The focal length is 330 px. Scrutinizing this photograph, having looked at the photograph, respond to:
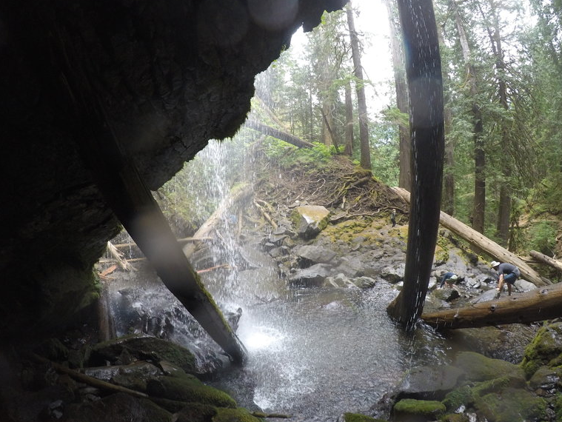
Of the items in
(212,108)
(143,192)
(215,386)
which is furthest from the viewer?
(215,386)

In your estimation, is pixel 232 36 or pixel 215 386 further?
pixel 215 386

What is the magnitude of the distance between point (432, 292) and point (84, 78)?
29.5 feet

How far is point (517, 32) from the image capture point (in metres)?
13.2

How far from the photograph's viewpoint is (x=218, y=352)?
6.27 metres

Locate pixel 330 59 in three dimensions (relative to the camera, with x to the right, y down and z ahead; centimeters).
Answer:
(286, -876, 1879)

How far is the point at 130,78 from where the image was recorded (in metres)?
3.10

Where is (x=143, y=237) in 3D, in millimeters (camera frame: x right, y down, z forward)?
(-1552, 296, 3664)

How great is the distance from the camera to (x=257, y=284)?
10.4m

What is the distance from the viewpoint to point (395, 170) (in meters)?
22.6

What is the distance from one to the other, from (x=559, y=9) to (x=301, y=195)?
1165 centimetres

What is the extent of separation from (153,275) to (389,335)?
24.9ft

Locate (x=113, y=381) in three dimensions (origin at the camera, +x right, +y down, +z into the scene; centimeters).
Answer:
(-207, 211, 401)

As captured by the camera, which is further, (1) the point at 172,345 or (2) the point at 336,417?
(1) the point at 172,345

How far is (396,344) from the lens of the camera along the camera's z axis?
21.2 ft

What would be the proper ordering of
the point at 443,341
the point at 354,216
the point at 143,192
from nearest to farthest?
1. the point at 143,192
2. the point at 443,341
3. the point at 354,216

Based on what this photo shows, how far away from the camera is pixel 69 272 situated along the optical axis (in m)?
4.69

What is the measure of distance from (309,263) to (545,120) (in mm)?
11987

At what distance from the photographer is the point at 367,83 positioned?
14.8 metres

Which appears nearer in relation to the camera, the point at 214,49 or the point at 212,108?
the point at 214,49

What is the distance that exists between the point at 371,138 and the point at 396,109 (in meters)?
10.1

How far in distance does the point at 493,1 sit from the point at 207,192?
49.0 ft

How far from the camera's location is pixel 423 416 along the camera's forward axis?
4.09 m
